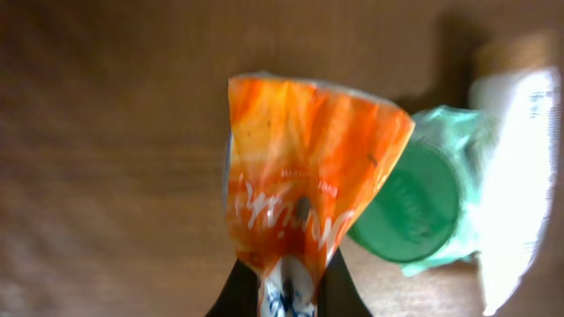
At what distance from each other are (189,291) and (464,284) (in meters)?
0.241

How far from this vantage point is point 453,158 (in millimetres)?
205

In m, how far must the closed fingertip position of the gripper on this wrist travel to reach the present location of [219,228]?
0.132

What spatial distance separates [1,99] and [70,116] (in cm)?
4.1

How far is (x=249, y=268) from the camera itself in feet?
0.249

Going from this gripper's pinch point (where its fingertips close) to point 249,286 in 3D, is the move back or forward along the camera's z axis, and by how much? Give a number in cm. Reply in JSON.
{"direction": "back", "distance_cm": 2.9}

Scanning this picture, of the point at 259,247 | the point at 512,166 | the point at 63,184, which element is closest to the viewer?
the point at 259,247

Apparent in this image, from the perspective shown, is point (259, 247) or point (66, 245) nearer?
point (259, 247)

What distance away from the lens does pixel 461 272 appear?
257mm

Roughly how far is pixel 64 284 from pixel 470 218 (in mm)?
293

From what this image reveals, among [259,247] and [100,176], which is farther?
[100,176]

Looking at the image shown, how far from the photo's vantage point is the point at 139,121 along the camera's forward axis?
0.668 feet

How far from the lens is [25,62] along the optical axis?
0.189 metres

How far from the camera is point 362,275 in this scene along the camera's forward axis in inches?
9.46

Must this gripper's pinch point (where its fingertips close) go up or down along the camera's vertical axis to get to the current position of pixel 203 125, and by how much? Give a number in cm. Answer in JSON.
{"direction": "up", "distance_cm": 5.9}

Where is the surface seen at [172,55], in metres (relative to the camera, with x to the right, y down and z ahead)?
(-0.080, -0.075, 0.206)

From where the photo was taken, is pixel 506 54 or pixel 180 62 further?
pixel 506 54

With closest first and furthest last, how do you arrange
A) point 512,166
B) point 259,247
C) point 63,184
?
point 259,247 → point 63,184 → point 512,166

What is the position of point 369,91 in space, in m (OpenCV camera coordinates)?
(0.071, -0.056, 0.234)

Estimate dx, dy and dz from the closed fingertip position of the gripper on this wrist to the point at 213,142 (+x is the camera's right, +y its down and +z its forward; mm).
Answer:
(-51, -46, 118)

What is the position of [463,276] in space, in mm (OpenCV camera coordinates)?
(163, 107, 258)

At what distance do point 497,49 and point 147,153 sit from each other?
0.957ft

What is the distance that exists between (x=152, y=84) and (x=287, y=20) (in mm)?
112

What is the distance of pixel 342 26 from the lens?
22.8 centimetres

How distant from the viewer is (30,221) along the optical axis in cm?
19.4

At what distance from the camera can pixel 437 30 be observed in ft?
0.796

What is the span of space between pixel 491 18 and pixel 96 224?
364mm
